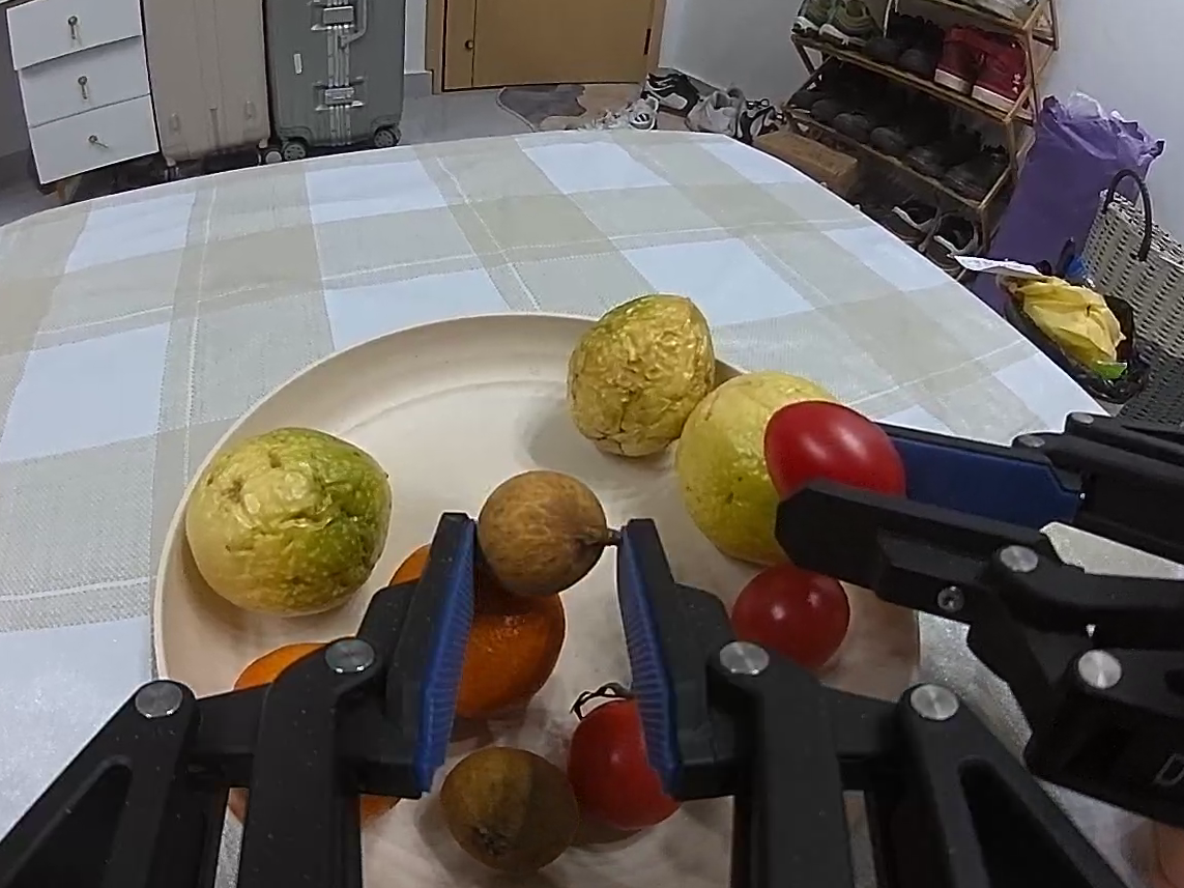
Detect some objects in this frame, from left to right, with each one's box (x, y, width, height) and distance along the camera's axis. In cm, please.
white drawer cabinet: [20, 38, 129, 89], 108.8 cm
white drawer cabinet: [30, 96, 128, 86], 115.5 cm
shoe: [932, 26, 52, 69], 105.4 cm
shoe: [969, 31, 58, 80], 99.4 cm

